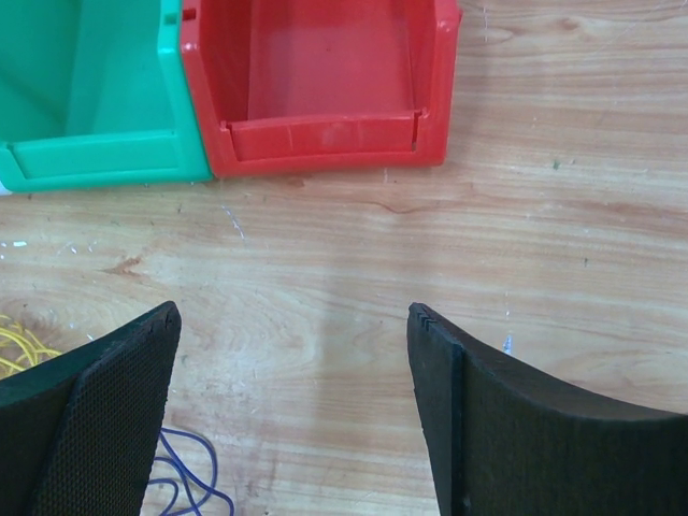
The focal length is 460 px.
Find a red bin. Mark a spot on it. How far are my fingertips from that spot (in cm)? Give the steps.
Where the fingertips would meet: at (294, 316), depth ≈ 14.9 cm
Red bin: at (321, 74), depth ≈ 28.0 cm
Forward = object depth − fingertip depth = 28.0 − 14.9 = 13.1 cm
Right of the fingertips ≈ 1.1 cm
Down from the fingertips ≈ -12.9 cm
Straight-line distance = √(forward² + right² + down²) = √(13.1² + 1.1² + (-12.9)²) = 18.4 cm
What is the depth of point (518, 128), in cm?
25.7
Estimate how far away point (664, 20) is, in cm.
25.9
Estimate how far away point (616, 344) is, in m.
0.225
